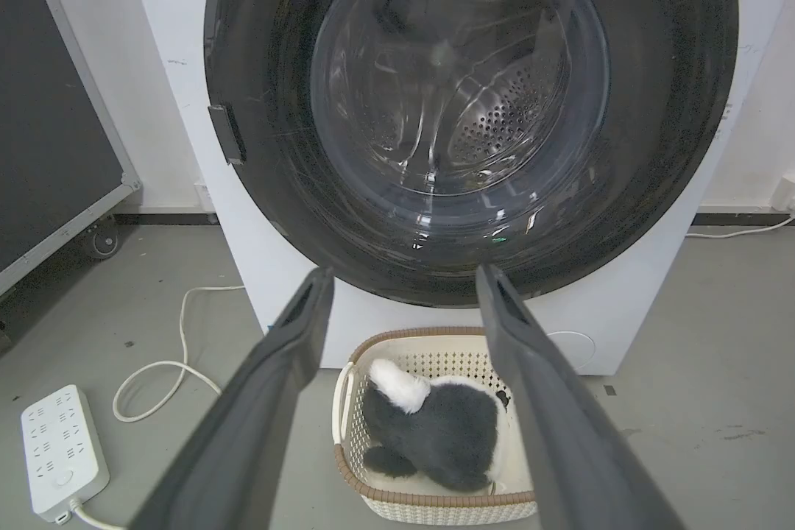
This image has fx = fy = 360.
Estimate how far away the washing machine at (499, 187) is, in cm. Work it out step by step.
Actual size ≈ 59.7 cm
Opposite edges: (207, 187), (705, 187)
Size in pixels = 705 − 207 = 498 px
Distance from the camera = focal length × actual size ÷ size in pixels = 360 × 59.7 ÷ 498 = 43.2 cm
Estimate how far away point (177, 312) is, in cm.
81.9
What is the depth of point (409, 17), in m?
0.34
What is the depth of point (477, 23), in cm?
34.9
